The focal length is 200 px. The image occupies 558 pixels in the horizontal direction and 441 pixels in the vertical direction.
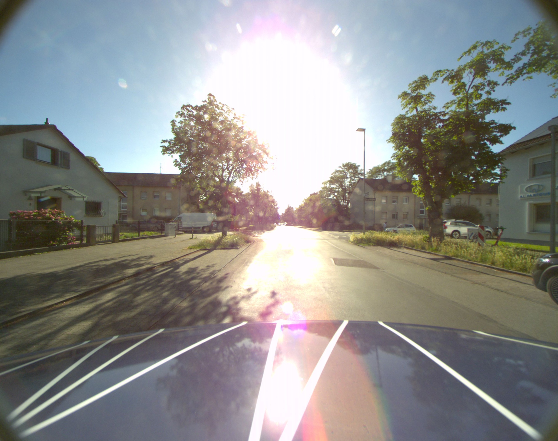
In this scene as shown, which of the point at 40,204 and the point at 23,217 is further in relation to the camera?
the point at 40,204

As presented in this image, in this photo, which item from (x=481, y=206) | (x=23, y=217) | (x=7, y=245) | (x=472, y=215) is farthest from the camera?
(x=481, y=206)

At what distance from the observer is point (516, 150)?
12.4m

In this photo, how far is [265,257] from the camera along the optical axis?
29.9ft

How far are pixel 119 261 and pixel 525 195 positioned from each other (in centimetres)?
2225

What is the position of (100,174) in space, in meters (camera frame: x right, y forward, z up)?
(-11.67, 12.73, 3.14)

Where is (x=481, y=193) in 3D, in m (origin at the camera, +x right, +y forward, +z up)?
(36.51, 35.55, 5.39)

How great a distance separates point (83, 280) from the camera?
5.11 m

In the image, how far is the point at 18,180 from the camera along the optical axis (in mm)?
8929

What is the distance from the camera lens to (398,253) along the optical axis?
1011 centimetres

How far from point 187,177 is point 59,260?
6186mm

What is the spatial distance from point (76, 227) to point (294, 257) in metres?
10.0

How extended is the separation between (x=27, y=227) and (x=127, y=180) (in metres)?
31.9

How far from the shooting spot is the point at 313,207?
4527 centimetres

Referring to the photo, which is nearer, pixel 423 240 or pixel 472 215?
pixel 423 240

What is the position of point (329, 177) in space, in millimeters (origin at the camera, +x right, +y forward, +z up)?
(11938, 47208, 10963)

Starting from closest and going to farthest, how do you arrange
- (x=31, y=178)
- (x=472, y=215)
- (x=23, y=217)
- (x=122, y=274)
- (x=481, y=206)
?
(x=122, y=274) → (x=23, y=217) → (x=31, y=178) → (x=472, y=215) → (x=481, y=206)

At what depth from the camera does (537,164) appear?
1196 cm

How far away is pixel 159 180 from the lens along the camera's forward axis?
34.5 metres

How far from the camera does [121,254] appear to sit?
859cm

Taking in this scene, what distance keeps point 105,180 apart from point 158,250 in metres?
7.84

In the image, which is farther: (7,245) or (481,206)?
(481,206)

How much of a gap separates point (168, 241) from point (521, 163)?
23.5m
